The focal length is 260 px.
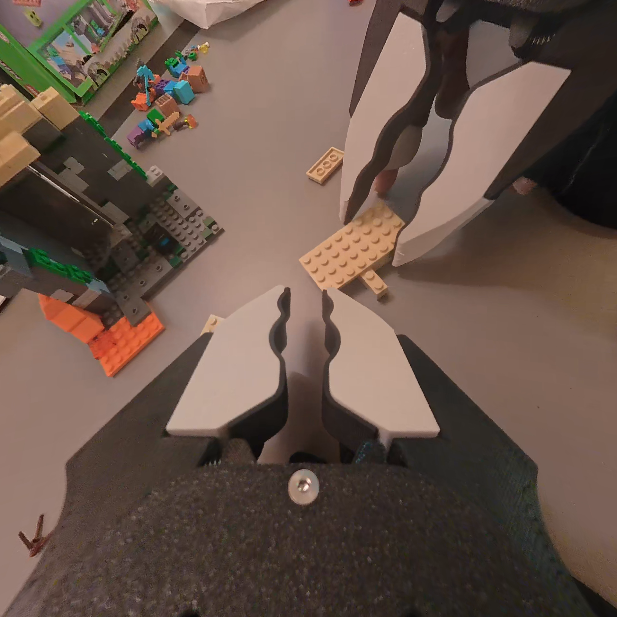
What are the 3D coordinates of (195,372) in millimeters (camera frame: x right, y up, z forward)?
(-34, -19, 78)

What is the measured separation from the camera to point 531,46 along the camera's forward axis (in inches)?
3.58

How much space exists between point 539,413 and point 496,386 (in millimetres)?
20

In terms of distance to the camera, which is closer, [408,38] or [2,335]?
[408,38]

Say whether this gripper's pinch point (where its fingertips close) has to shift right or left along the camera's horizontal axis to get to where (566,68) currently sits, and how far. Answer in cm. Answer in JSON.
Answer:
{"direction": "right", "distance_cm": 8.4}

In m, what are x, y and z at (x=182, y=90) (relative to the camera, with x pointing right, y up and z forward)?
(-0.133, 0.231, 0.275)

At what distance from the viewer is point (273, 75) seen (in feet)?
0.886

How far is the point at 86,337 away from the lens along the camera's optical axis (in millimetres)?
184

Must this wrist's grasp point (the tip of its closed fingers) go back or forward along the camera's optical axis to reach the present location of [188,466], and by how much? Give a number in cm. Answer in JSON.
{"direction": "back", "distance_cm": 8.8}

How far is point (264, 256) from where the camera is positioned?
0.622 ft

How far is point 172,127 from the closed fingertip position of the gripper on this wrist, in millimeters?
268

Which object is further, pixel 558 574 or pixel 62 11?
pixel 62 11

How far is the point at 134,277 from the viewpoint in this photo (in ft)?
0.668

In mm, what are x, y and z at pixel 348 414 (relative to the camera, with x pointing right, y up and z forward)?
(10, -28, 67)

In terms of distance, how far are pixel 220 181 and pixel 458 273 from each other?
20.5 centimetres

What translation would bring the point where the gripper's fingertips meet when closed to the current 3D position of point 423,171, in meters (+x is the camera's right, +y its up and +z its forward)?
(0.084, 0.089, 0.042)

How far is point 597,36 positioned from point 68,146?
26.9 centimetres

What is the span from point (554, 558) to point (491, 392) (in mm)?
98

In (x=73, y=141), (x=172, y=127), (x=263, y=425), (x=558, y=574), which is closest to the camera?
(x=558, y=574)

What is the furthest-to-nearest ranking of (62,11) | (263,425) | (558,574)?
(62,11)
(263,425)
(558,574)

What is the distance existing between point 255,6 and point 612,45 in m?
0.437

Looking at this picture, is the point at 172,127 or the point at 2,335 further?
the point at 172,127

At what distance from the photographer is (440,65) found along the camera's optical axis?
0.373 feet

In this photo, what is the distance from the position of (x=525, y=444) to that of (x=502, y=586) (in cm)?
10.9

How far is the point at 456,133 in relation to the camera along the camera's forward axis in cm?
10.8

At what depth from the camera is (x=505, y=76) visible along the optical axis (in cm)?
9.3

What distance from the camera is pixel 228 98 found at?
27.3cm
